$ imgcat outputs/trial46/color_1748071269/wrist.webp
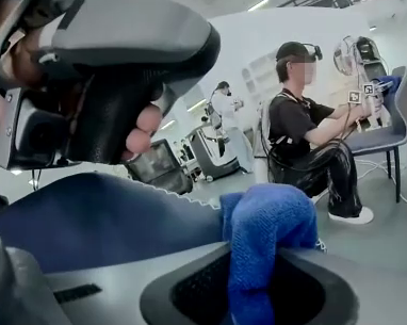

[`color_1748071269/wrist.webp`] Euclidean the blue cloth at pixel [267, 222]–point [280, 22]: 370 centimeters
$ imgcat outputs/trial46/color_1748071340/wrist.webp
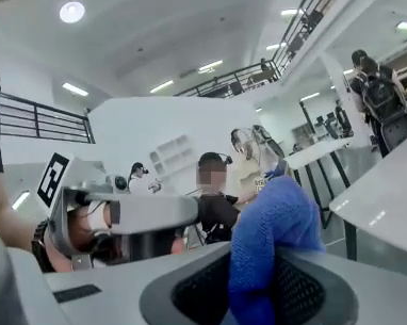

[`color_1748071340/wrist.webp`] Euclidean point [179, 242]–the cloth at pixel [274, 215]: 12 centimeters
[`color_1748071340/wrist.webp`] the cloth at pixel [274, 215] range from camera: 8 centimeters
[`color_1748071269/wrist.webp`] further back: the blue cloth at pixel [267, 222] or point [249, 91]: point [249, 91]
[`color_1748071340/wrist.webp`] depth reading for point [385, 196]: 29 centimeters
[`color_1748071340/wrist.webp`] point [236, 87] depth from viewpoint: 495 centimeters
